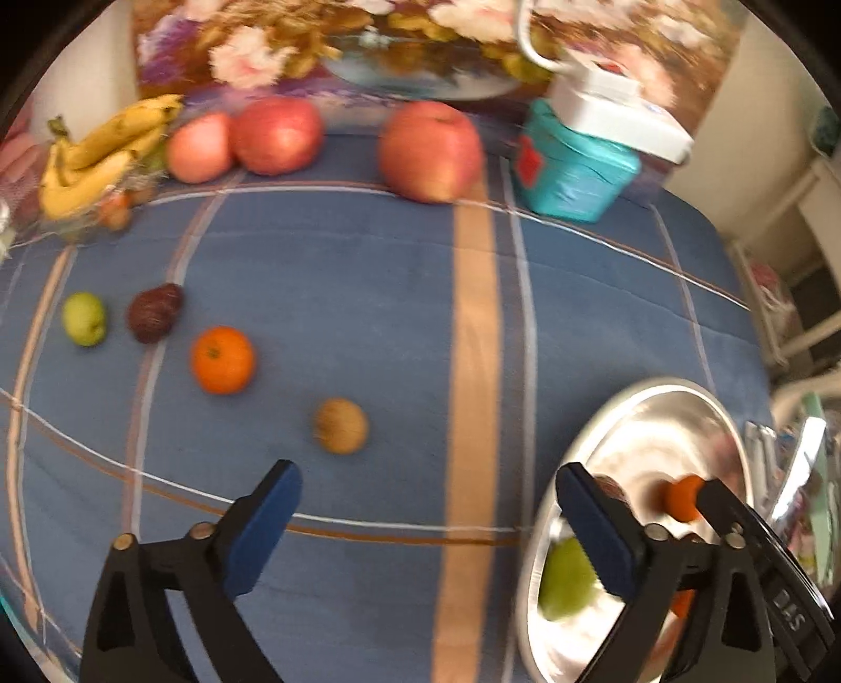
Q1. To grab the small brown fruit at [340, 421] from the side while staying clear of the dark wrinkled fruit at [153, 311], approach from its right or left side, camera's view?
A1. right

Q2. Would the claim that the small brown fruit at [340, 421] is larger than the teal box at [567, 174] be incorrect for the real objects?
A2. yes

Q3. Would a block dropped immediately to the image-left of the dark wrinkled fruit at [153, 311] crowd the space between the dark wrinkled fruit at [153, 311] and the small brown fruit at [340, 421]?
A3. no

Q4. If a list named the teal box at [567, 174] as the compact one and the small brown fruit at [340, 421] as the bulky one, would the list contain an error?
A4. yes

Q5. If this photo were turned upside down, which would then appear higher in it: the dark wrinkled fruit at [153, 311] or the small brown fruit at [340, 421]?
A5. the small brown fruit

